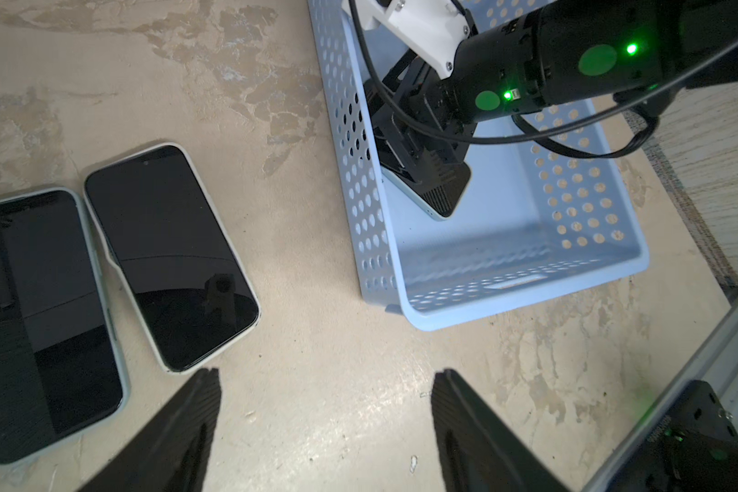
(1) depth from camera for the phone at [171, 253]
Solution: The estimated depth of the phone at [171, 253] from the camera is 21.7 centimetres.
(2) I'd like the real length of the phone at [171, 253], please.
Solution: The longest measurement of the phone at [171, 253] is around 14.6 centimetres.
